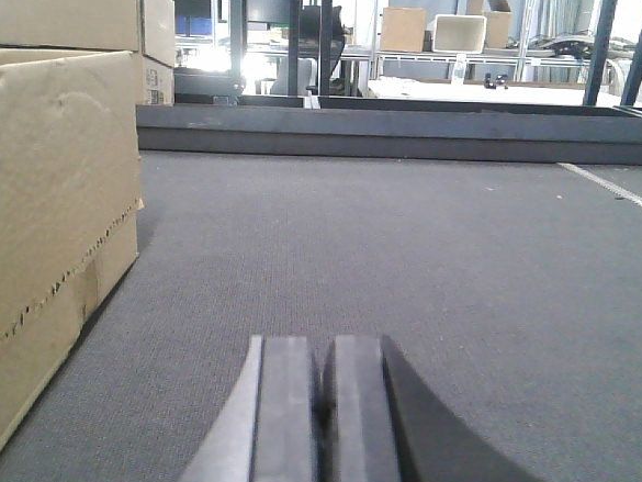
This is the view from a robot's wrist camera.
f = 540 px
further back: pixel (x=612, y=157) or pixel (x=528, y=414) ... Pixel (x=612, y=157)
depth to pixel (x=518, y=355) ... 41.5 cm
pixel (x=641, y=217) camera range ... 71.7 cm
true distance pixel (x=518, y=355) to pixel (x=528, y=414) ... 6.7 cm
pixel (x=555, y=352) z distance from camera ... 42.0 cm
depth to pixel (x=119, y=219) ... 46.9 cm
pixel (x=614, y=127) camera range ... 96.8 cm
